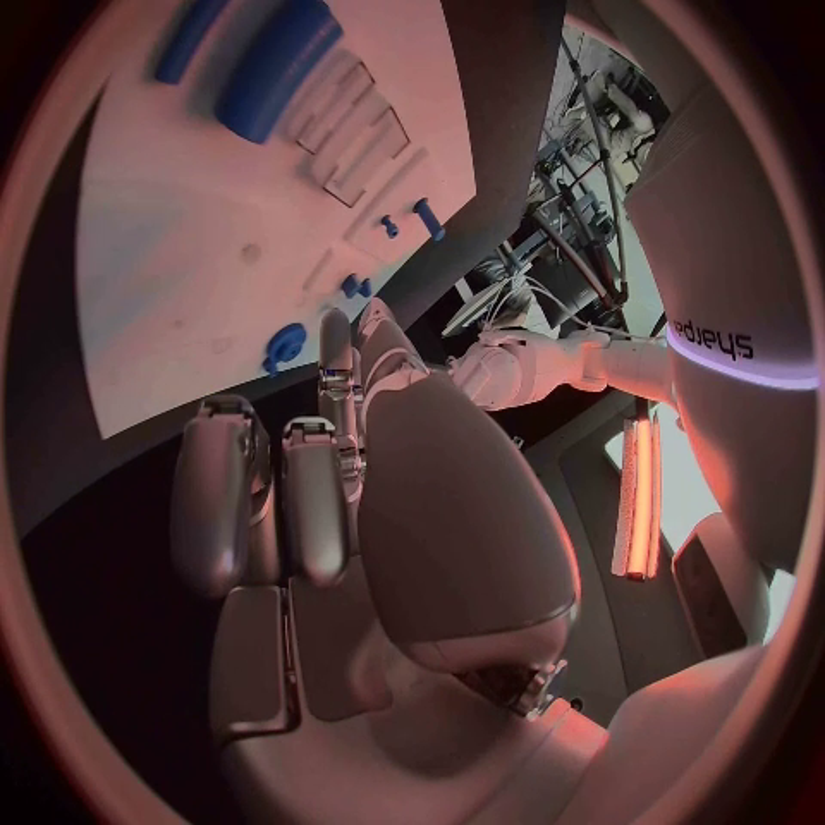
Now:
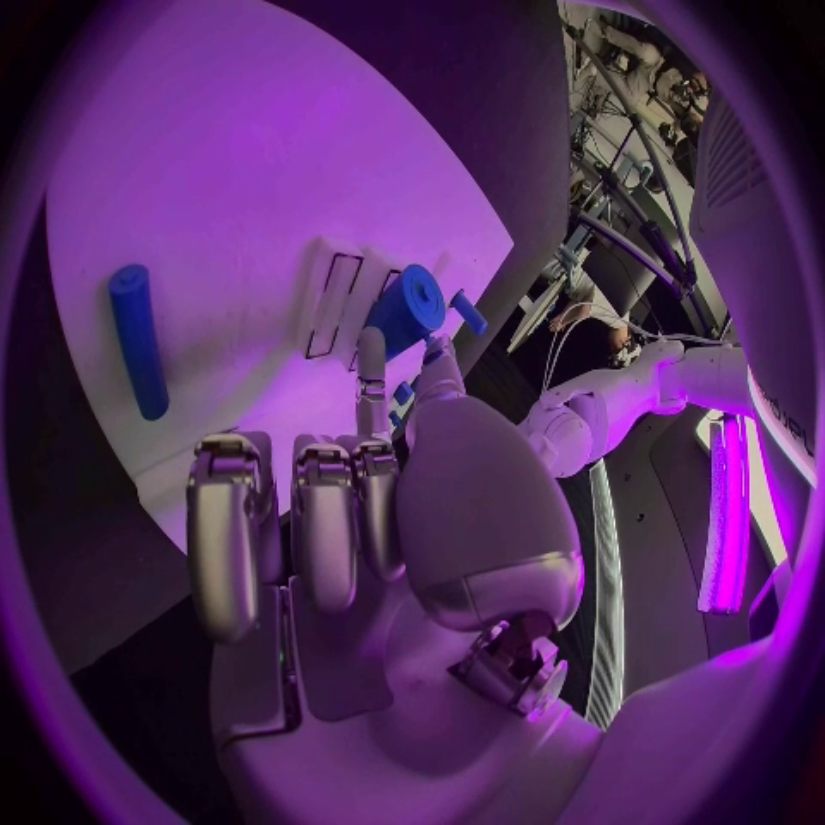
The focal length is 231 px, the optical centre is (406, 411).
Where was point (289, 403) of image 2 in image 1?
[255, 204]
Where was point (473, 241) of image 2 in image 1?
[446, 159]
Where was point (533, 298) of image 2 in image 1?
[473, 290]
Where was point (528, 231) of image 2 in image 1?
[488, 195]
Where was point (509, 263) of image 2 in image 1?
[466, 215]
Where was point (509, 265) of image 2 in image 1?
[466, 218]
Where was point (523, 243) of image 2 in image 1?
[482, 204]
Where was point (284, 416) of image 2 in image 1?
[244, 220]
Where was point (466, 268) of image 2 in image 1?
[435, 182]
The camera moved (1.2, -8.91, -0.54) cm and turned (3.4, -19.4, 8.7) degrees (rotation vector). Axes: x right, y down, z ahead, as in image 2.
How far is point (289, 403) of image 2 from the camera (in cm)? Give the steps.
Same point in image 1: (255, 204)
Lens distortion: too large to triangulate
Depth ≈ 15.9 cm
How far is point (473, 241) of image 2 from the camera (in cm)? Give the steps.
Same point in image 1: (446, 159)
Lens distortion: too large to triangulate
Depth ≈ 19.1 cm
